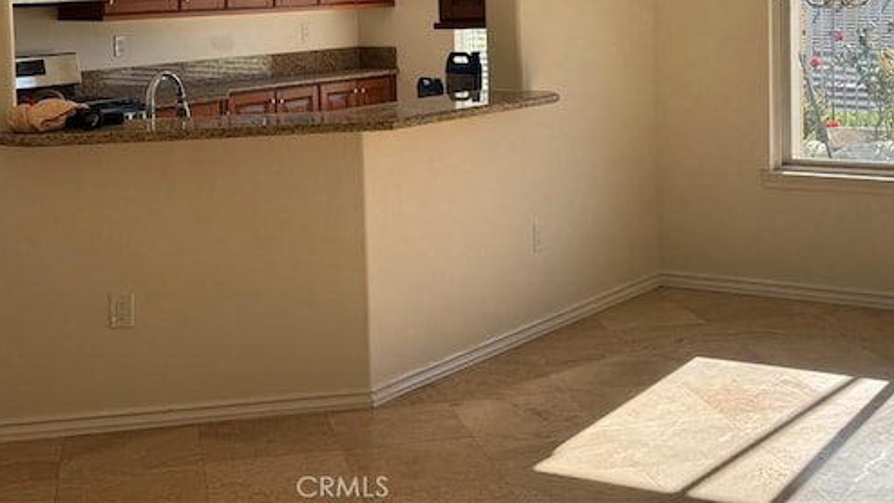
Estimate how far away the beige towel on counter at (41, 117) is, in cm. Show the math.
Edge pixels: (7, 117), (86, 107)
Actual span ≈ 25.7 cm
Apparent span = √((86 - 7)² + (117 - 107)²) = 80 px
Focal length ≈ 1340 px
Depth = focal length · actual span / apparent span = 1340 · 25.7 / 80 = 430.5 cm
